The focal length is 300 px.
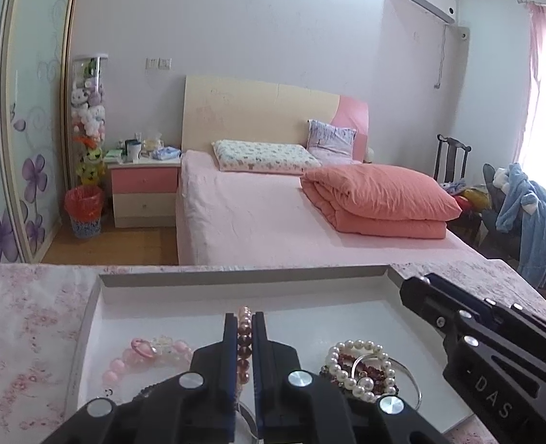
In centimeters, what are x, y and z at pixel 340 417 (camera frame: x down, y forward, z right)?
(4.6, 5.9, 1.8)

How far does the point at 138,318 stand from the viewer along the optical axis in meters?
0.236

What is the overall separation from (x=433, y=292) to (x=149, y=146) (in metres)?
1.984

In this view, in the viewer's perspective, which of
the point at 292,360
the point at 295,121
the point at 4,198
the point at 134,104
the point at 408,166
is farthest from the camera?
the point at 408,166

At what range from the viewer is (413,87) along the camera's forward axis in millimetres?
2396

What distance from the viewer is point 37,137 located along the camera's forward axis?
1252 mm

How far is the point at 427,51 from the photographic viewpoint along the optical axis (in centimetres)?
227.7

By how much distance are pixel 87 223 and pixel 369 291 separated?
178.0cm

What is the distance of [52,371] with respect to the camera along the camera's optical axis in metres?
0.160

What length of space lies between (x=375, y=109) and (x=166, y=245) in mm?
2042

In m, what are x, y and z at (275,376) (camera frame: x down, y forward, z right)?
(0.044, 0.078, 0.002)

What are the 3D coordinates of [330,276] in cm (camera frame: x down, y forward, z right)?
(5.9, 31.6, 6.4)

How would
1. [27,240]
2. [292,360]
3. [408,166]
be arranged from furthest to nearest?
[408,166], [27,240], [292,360]

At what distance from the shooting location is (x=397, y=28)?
2101 millimetres

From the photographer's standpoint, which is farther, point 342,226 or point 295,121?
point 295,121

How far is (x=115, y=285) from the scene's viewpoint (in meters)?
0.240

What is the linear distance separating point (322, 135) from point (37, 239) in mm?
2034

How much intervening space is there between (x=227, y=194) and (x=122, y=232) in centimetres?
86.3

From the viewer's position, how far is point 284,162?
1.782m

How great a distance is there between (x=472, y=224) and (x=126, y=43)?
114.51 inches

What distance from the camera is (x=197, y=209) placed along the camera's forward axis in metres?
1.221

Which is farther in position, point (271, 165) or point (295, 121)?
point (295, 121)

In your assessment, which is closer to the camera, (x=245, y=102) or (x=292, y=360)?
(x=292, y=360)
